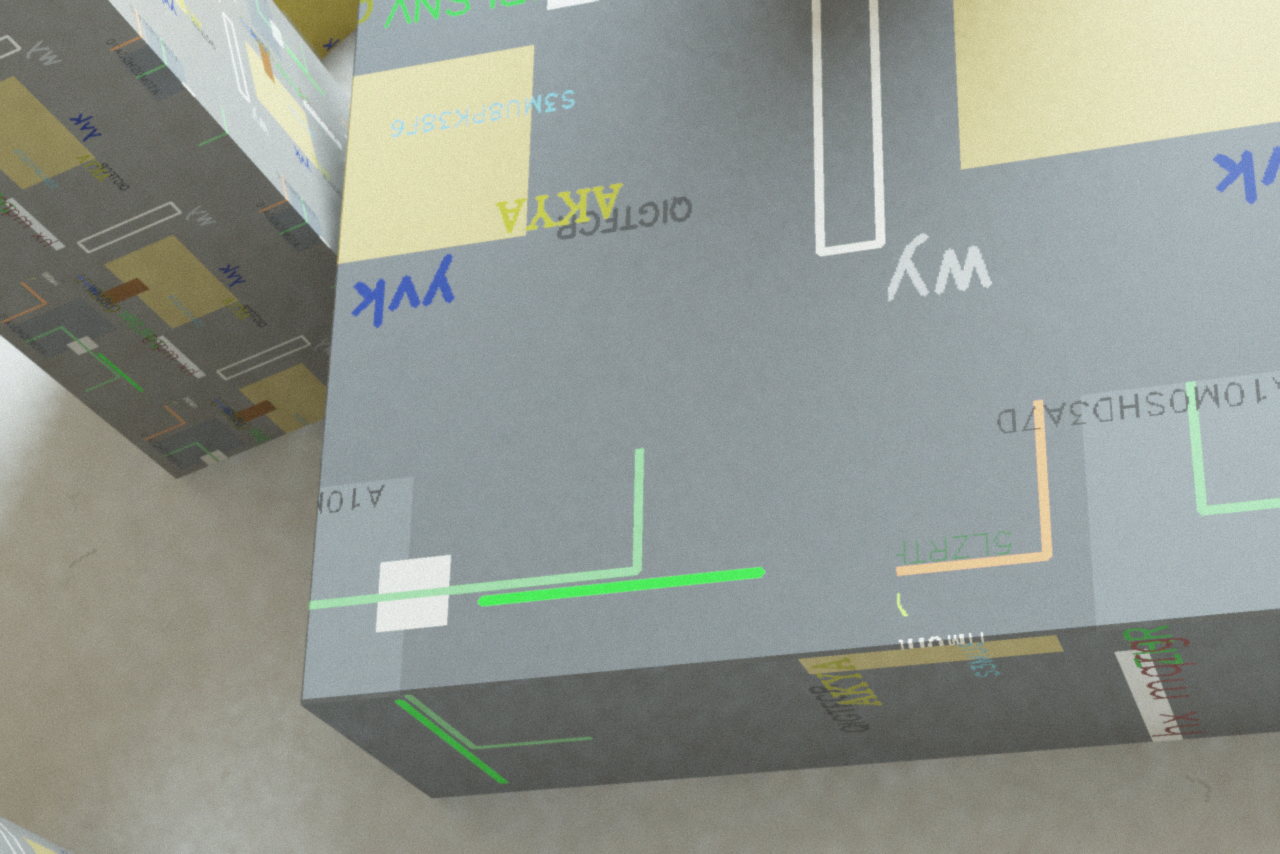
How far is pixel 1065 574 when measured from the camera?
16.06 inches

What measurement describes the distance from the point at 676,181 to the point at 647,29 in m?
0.038

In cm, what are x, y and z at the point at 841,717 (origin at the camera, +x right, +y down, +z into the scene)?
(3.8, 5.5, 44.7)

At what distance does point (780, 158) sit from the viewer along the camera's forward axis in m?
0.462

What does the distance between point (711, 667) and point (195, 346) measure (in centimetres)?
15.3

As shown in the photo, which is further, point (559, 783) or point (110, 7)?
point (559, 783)

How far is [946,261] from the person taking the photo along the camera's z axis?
0.441 meters

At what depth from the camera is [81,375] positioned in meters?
0.511

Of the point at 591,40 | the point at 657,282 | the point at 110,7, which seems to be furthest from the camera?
the point at 591,40

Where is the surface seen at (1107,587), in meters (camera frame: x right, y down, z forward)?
(0.080, 0.027, 0.405)

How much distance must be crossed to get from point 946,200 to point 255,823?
0.662 feet

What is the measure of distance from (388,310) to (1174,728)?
17.4cm

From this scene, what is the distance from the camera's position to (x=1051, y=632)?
405mm

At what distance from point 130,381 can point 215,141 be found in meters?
0.082

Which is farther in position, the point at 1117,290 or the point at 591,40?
the point at 591,40

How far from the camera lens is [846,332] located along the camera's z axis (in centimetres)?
44.1

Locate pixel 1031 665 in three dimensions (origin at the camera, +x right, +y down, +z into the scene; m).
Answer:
(0.069, 0.042, 0.419)

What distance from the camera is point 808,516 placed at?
0.428 m

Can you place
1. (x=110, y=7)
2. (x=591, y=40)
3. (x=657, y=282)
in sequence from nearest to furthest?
1. (x=110, y=7)
2. (x=657, y=282)
3. (x=591, y=40)

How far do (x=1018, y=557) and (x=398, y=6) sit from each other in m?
0.190

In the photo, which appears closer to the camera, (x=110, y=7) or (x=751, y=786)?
(x=110, y=7)

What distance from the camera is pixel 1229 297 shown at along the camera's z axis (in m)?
0.420

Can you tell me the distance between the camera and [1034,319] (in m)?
0.430
